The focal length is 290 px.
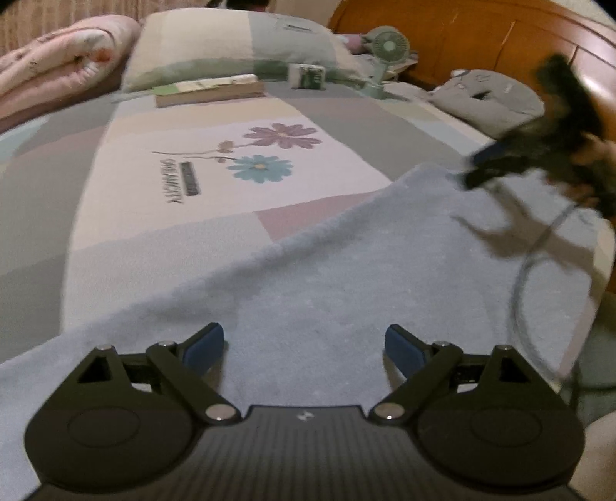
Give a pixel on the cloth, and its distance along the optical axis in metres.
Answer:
(475,257), 0.240 metres

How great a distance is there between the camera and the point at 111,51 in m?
0.499

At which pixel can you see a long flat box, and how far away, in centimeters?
(210, 92), 49.5 centimeters

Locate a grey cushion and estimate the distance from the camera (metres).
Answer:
(489, 98), 0.660 metres

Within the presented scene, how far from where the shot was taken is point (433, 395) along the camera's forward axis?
0.212ft

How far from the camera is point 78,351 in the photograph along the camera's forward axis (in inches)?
4.93

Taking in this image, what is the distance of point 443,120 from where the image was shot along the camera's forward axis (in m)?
0.642

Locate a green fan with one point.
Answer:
[387, 48]

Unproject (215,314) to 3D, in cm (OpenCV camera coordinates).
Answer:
(-5.5, 3.2, 16.6)

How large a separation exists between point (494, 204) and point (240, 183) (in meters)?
0.318

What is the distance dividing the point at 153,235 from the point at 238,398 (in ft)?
0.509

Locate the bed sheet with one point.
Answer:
(239, 185)

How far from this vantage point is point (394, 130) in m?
0.480

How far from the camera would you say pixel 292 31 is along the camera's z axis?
2.069 feet

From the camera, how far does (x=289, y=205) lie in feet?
0.886

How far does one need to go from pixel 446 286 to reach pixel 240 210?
7.51 inches

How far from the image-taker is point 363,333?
17.3 centimetres

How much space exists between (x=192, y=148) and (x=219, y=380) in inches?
12.18

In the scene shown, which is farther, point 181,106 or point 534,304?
point 181,106

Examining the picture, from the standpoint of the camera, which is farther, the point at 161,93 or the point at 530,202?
the point at 161,93

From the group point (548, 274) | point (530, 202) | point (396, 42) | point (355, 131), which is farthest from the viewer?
point (396, 42)

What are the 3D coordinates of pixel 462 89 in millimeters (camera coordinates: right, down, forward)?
(510, -557, 708)

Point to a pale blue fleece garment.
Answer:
[347, 278]
